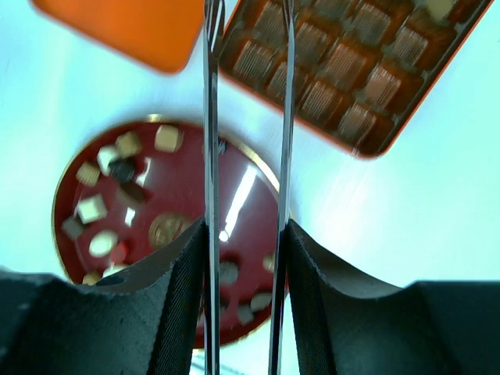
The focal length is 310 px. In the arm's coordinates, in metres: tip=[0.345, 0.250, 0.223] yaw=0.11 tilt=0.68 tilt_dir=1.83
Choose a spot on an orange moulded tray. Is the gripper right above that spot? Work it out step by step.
Orange moulded tray: at (372, 56)
Where the gripper would land: (270, 168)
Offset right in the image ~ 0.100 m
Offset up in the image ~ 0.116 m
Image right, in the arm's axes = (cos(yaw), sin(yaw)) = (cos(0.11), sin(0.11)) = (0.994, 0.110)
Image up, in the arm's axes = (-sin(yaw), cos(yaw)) = (-0.110, 0.994)
Move = offset right * image right + offset up * image up = 0.100 * (0.994, 0.110) + 0.116 * (-0.110, 0.994) = (0.087, 0.126) m
Target = tip + move = (0.345, 0.250) + (0.087, 0.126) = (0.432, 0.376) m
Distance to move = sqrt(0.087**2 + 0.126**2) = 0.153 m
Lined up (within 0.02 m)? 0.153 >= 0.02, so no
